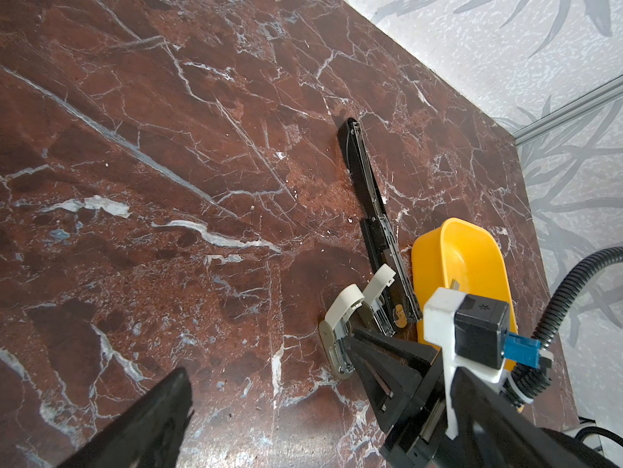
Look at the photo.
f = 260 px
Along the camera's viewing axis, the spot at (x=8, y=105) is 216 millimeters out.
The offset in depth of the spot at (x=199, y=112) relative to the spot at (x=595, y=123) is -379 millimeters.
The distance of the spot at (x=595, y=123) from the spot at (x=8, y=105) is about 1116 millimeters.
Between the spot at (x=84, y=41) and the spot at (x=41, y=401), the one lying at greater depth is the spot at (x=84, y=41).
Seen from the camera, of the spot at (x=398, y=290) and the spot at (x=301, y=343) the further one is the spot at (x=398, y=290).
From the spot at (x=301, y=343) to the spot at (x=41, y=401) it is 200 millimeters.
